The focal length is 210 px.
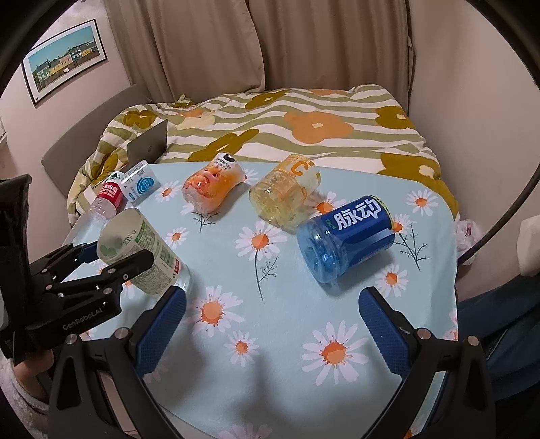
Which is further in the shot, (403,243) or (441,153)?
(441,153)

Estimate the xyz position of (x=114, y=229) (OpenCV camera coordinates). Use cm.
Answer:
(-15.4, -0.1, 16.3)

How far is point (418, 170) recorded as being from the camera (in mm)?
367

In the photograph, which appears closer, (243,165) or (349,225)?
(349,225)

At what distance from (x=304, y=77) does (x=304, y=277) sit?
4.703 feet

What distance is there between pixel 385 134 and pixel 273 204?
68.6cm

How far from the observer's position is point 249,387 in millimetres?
154

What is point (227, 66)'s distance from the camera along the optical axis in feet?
3.598

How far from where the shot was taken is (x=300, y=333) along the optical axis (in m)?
0.181

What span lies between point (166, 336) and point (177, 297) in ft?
0.078

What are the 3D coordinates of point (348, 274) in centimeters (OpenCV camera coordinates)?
(8.4, 4.8, 20.9)

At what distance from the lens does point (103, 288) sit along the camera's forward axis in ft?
0.342

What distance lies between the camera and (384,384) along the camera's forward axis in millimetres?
131

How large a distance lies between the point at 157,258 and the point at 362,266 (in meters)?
0.216

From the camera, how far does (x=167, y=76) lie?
1.220m

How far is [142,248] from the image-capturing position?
16.5 centimetres

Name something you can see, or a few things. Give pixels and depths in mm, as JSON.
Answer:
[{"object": "worktop", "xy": [287, 337], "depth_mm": 181}]

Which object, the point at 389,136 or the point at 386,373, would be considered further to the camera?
the point at 389,136
